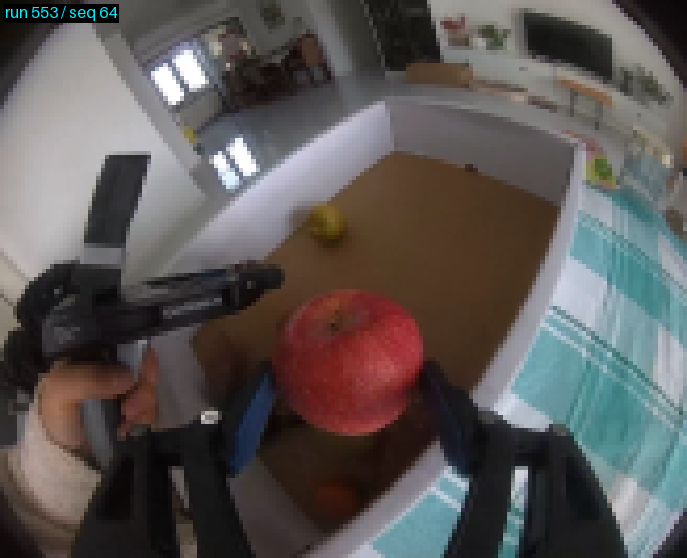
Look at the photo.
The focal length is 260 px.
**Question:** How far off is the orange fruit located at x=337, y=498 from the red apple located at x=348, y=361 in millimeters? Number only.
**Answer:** 137

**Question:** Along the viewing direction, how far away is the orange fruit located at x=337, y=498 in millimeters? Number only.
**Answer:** 151

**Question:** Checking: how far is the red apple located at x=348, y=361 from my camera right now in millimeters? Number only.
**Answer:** 94

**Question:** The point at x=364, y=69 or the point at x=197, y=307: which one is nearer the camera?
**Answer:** point at x=197, y=307

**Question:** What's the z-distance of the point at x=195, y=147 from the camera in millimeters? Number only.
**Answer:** 2871

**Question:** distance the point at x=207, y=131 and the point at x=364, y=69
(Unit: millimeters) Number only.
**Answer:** 2828

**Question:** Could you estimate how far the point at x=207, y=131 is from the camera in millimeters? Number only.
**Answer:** 3496

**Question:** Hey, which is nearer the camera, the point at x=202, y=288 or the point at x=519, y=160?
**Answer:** point at x=202, y=288

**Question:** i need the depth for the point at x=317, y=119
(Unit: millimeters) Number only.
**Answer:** 2086

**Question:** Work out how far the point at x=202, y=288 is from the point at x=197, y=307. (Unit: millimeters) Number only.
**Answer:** 10

